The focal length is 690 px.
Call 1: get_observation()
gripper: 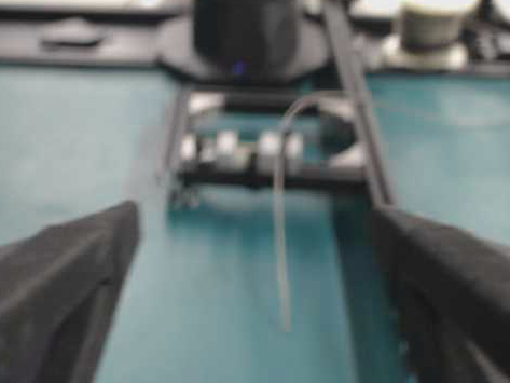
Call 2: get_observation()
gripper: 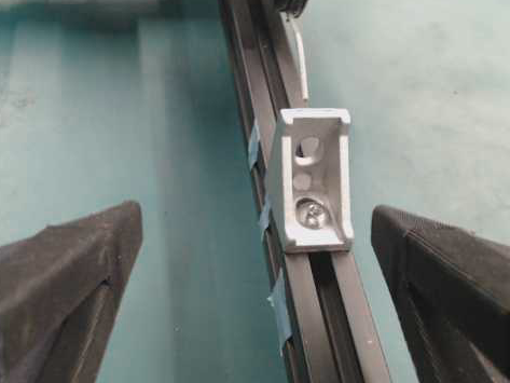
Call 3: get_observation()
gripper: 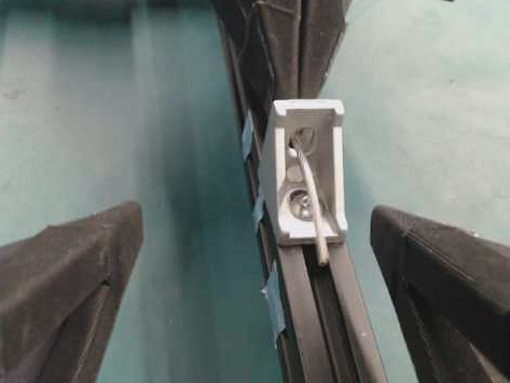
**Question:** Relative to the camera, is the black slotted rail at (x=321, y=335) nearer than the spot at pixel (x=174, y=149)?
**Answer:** Yes

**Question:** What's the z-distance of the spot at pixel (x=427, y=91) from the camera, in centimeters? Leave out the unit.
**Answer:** 30

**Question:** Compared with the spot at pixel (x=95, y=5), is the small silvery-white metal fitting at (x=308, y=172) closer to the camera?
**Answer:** Yes

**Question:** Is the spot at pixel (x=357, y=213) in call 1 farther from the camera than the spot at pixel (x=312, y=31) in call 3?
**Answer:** Yes

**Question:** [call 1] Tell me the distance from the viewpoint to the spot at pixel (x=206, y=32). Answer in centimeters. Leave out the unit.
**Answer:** 76

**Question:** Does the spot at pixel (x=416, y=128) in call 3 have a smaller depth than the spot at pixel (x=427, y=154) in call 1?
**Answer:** Yes

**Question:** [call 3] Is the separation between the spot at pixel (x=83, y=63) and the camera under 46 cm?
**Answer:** Yes

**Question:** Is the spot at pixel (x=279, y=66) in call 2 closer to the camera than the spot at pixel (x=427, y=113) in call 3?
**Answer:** Yes

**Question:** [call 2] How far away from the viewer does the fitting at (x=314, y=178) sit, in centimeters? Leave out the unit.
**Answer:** 20

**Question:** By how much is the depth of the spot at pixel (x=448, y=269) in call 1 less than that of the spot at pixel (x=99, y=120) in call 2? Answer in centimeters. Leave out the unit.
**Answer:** 15

